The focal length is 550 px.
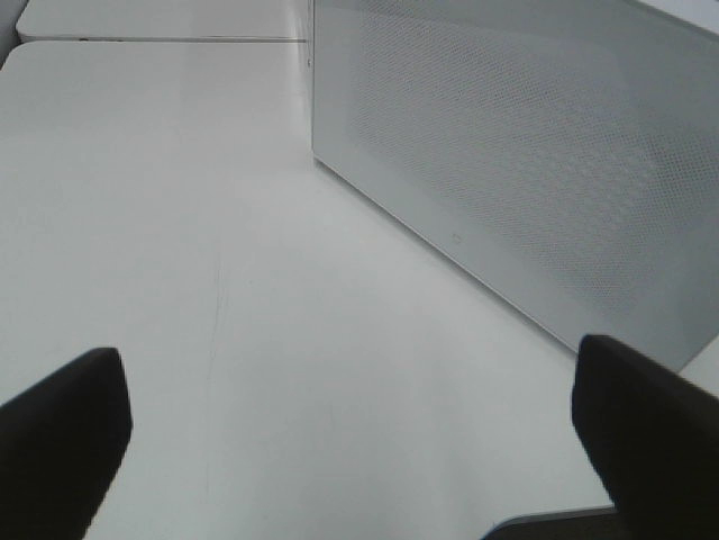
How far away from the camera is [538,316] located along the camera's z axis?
438mm

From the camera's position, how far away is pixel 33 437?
0.09 metres

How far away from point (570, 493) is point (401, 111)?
29.4cm

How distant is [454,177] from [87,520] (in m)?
0.36

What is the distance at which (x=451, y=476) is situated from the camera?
0.36m

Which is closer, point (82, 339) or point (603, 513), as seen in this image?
point (603, 513)

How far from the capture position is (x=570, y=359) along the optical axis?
0.43 m

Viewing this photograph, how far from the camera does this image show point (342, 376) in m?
0.41

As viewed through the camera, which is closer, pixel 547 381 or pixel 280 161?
pixel 547 381

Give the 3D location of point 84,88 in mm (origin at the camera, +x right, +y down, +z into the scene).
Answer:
(-315, -181, 646)

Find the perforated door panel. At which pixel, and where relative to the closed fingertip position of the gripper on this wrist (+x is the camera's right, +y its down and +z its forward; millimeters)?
(528, 158), offset (112, -89, 244)

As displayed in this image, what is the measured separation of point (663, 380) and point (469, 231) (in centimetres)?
35.3

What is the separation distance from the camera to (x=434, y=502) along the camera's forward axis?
0.35 metres

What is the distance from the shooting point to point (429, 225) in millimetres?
485

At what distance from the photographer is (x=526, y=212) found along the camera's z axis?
39.0 centimetres

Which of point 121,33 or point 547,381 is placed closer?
point 547,381

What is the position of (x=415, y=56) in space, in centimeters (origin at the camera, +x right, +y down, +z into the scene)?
(4.1, -13.5, 39.8)

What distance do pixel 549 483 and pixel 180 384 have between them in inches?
10.28
